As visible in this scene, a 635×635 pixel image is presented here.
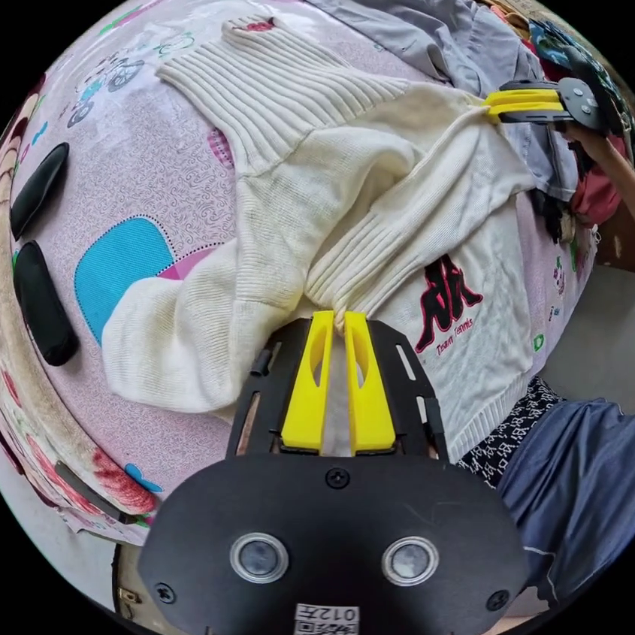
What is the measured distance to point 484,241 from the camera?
0.22 meters

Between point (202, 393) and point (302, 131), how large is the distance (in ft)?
0.68

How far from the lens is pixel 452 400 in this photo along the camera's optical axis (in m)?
0.27

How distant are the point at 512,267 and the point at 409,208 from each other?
0.26 m

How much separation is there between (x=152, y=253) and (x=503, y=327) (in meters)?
0.49

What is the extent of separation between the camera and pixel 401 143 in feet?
0.46

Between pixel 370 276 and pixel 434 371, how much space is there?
162mm

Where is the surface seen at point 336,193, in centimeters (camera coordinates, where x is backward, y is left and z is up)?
(-15.3, -1.4, 10.0)

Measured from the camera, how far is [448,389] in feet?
0.85

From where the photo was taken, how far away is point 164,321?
0.14 metres

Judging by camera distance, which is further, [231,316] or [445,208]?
[445,208]

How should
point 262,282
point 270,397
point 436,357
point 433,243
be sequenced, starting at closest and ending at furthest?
point 270,397
point 262,282
point 433,243
point 436,357

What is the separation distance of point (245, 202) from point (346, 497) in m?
0.17

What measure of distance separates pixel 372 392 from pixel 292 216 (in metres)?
0.14

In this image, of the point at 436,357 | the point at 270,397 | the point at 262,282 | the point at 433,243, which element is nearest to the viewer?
the point at 270,397

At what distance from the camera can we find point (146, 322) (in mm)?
127

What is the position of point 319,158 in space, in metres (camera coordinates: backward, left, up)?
(-0.140, 0.001, 0.126)

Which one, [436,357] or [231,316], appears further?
[436,357]

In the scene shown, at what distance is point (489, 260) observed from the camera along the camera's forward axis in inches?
9.22

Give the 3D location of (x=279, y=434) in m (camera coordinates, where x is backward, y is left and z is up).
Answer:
(-0.066, 0.014, -0.040)

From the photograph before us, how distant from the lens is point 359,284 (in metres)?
0.17

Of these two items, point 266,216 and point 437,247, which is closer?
point 266,216

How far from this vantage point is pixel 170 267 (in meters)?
0.17
